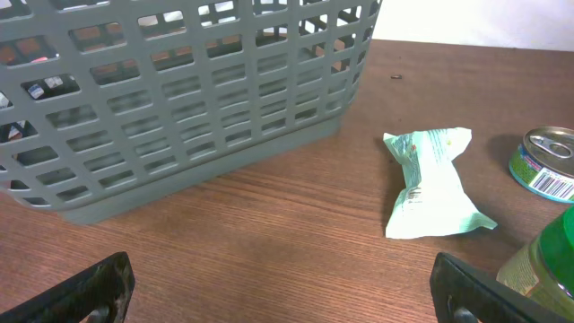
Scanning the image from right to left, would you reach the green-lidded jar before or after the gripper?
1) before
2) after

1) before

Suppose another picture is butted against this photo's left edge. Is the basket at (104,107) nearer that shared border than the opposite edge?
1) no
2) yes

2) yes

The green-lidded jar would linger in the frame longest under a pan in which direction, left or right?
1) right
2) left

1) right

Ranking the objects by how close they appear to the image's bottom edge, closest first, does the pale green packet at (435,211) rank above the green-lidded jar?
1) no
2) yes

1) no

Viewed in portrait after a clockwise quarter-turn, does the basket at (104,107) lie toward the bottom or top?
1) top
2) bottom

1) top

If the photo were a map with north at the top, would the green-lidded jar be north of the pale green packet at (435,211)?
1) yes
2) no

2) no

